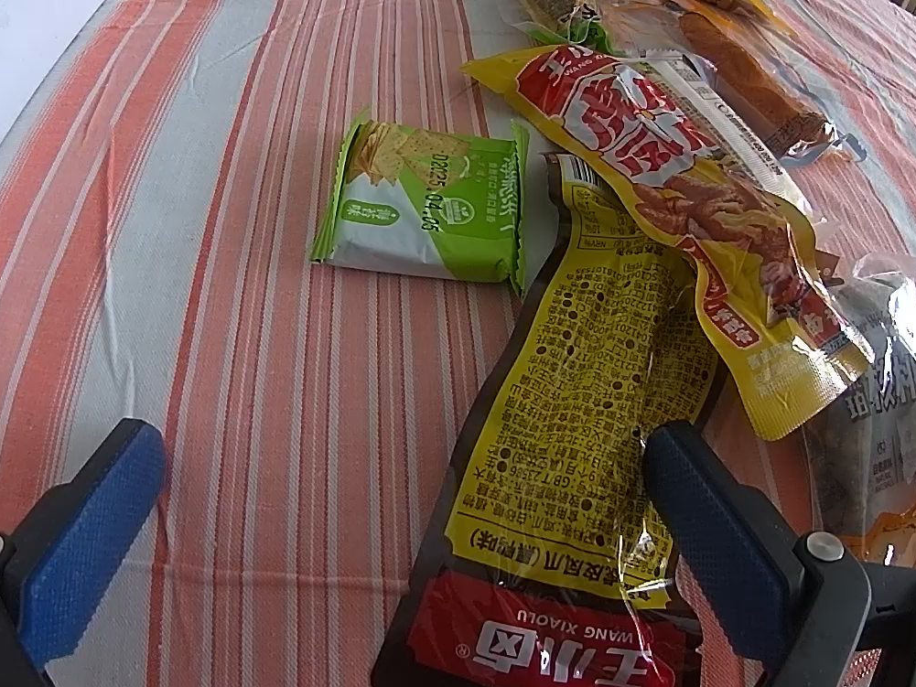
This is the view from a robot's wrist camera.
Consider two statements: the green cracker pack is to the right of the yellow-and-black pouch at pixel [577, 439], and the green cracker pack is to the left of the yellow-and-black pouch at pixel [577, 439]. Which statement fails, the second claim or the first claim?
=> the first claim
Camera's view: is rightward or leftward the way to push the yellow-and-red pouch at pixel [668, 173] so it ends up touching the green cracker pack?
=> leftward
Sweeping a ruler's edge bottom-to-top across the picture, which object does it meet first, the yellow-and-red pouch at pixel [668, 173] or the yellow-and-black pouch at pixel [577, 439]?
=> the yellow-and-black pouch
